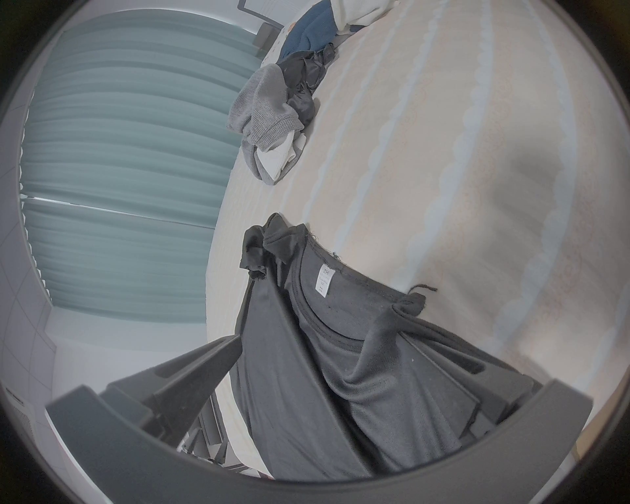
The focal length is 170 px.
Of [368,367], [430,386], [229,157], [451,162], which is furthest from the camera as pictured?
[229,157]

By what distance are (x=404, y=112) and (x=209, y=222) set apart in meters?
1.711

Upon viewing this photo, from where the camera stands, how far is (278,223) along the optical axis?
257mm

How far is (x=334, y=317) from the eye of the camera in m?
0.166

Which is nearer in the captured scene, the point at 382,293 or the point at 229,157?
the point at 382,293

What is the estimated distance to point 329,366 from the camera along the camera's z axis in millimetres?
158

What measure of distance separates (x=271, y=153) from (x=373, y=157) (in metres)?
0.194

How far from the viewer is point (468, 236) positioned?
0.085 metres

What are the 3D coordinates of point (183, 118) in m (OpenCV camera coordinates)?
(-0.966, -0.981, 0.846)

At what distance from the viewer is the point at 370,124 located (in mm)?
155

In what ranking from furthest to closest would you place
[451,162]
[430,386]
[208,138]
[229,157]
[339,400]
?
[229,157] > [208,138] > [339,400] > [451,162] > [430,386]

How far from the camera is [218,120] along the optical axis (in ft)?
3.241

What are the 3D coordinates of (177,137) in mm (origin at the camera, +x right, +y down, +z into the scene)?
(-1033, -862, 910)

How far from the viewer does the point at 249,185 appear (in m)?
0.499

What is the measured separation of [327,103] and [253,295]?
14.99 inches

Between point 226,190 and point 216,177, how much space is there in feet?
1.261

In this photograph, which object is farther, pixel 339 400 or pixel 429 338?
pixel 339 400

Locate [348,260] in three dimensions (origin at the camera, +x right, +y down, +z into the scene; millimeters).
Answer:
(33, 7, 162)

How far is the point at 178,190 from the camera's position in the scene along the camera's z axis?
1.146 metres

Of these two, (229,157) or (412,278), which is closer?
(412,278)

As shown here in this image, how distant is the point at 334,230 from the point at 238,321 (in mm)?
338

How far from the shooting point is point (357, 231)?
0.158 metres

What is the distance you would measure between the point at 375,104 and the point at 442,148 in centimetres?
10.7
